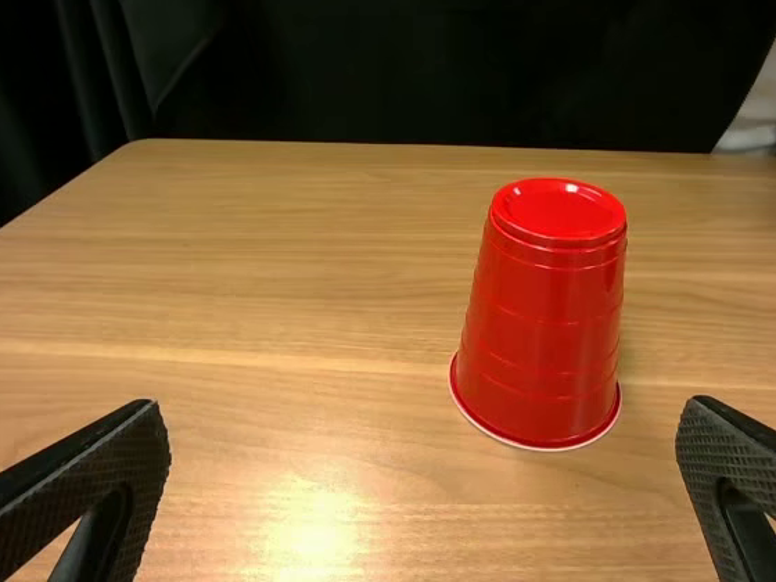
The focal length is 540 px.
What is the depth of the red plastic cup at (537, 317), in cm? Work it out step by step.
Physical size ~ 13.4 cm
Edges: (533, 448), (542, 179)
Apparent size = sqrt((542 - 533)**2 + (448 - 179)**2) = 269 px
Depth = focal length * physical size / apparent size = 540 * 13.4 / 269 = 26.9 cm
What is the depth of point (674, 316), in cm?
35.8
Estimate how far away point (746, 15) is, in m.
0.549
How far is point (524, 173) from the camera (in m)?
0.554
